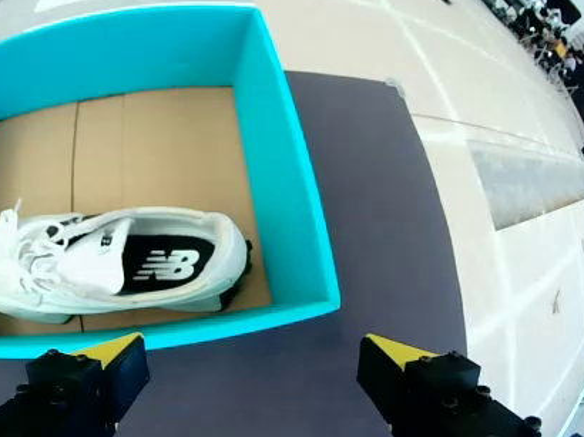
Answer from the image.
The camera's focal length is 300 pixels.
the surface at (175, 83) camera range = 1.1 ft
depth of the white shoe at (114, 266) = 0.6 ft
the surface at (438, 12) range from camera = 8.3 ft
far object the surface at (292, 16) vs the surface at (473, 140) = the surface at (473, 140)
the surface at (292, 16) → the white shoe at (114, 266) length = 6.4 ft
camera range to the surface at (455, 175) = 5.5 ft
